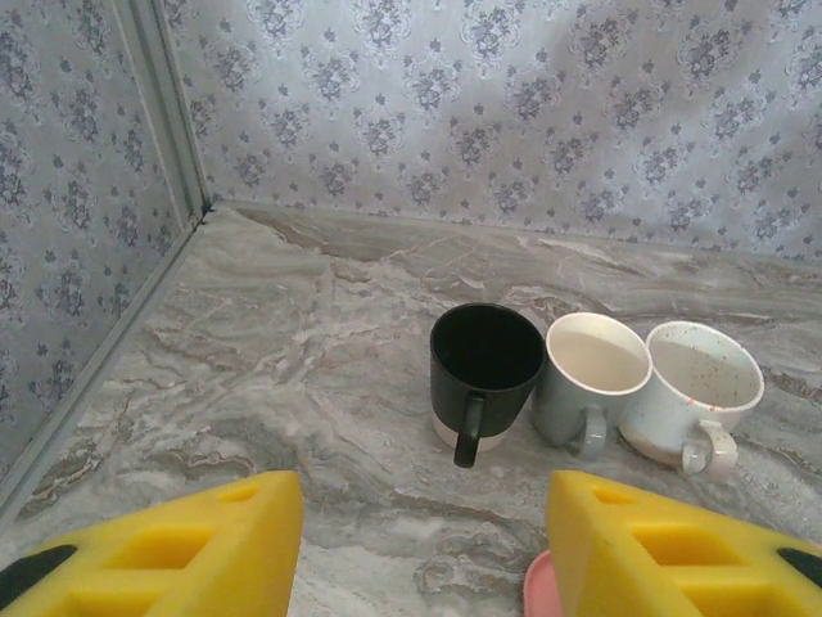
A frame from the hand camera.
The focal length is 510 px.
[request] Which image direction, right or left, takes a centred tool toward the pale mug located at (600,359)?
[reply] right
[request] Would moving the gripper left in the camera's view bring it closer to the pale mug located at (600,359)?
[reply] no
[request] For a person standing where the camera is and facing the same way, which hand, right or left, is nearer to the white speckled mug located at (707,384)?
[reply] right
[request] Leave the rightmost of the two items and take the other. Which one gets taken, the black mug located at (489,356) or the white speckled mug located at (707,384)?
[reply] the black mug
